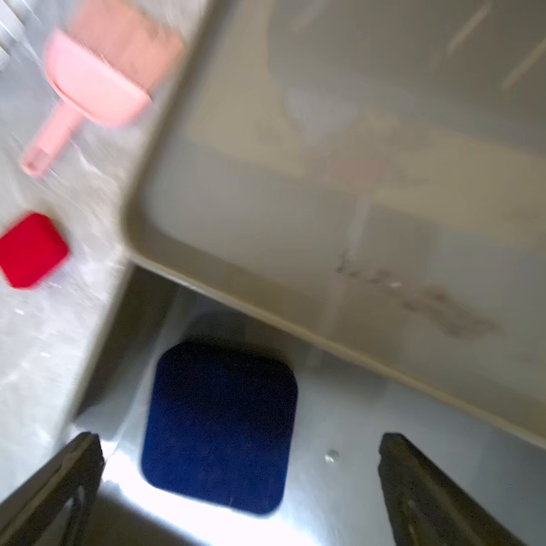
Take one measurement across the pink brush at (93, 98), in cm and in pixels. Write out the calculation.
Real span ~ 11.1 cm
Opposite edges: (45, 66), (128, 121)
Span in pixels = sqrt((128 - 45)**2 + (121 - 66)**2) = 100 px
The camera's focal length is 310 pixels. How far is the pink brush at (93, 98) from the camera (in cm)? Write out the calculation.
Depth = focal length * real span / span in pixels = 310 * 11.1 / 100 = 34.4 cm
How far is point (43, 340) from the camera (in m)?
0.310
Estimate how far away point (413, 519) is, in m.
0.076
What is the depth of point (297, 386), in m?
0.139
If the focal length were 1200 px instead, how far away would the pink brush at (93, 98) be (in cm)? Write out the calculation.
Depth = focal length * real span / span in pixels = 1200 * 11.1 / 100 = 133.2 cm
